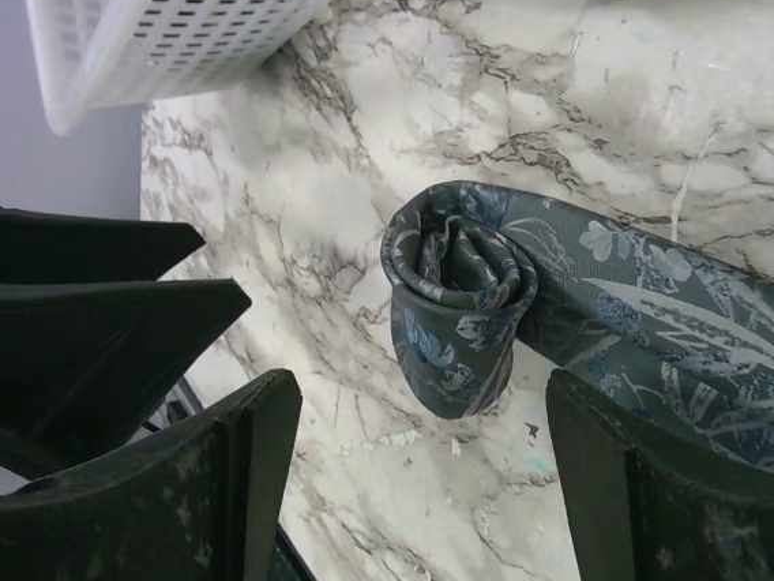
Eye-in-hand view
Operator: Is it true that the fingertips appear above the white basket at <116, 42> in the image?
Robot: No.
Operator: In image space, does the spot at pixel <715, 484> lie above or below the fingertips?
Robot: In the picture, the spot at pixel <715, 484> is below the fingertips.
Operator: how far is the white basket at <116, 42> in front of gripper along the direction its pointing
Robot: It's 118 millimeters.
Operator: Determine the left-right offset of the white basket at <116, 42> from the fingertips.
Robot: 111 millimeters left, roughly.
